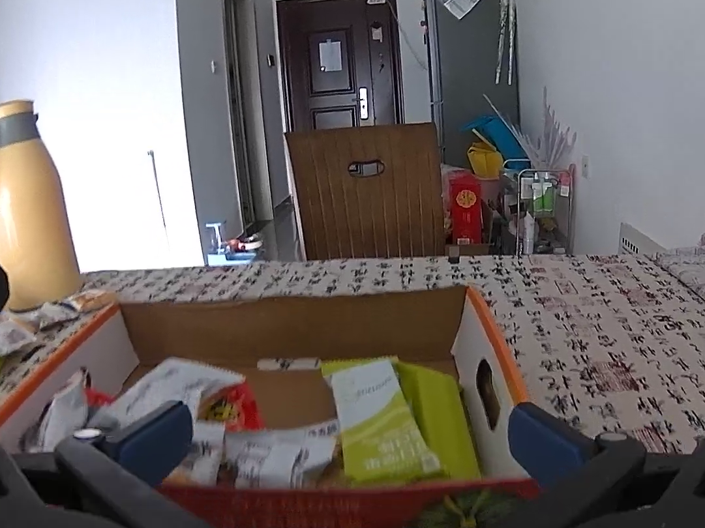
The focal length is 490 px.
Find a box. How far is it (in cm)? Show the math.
Location: (366, 186)
Endpoints: (295, 197), (440, 188)
Apparent span = √((440 − 295)² + (197 − 188)²) = 145 px
Actual span ≈ 37.4 cm
Distance from the camera = focal length × actual span / apparent span = 490 × 37.4 / 145 = 126.4 cm
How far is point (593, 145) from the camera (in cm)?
164.4
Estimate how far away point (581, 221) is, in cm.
184.8
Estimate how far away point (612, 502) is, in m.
0.069
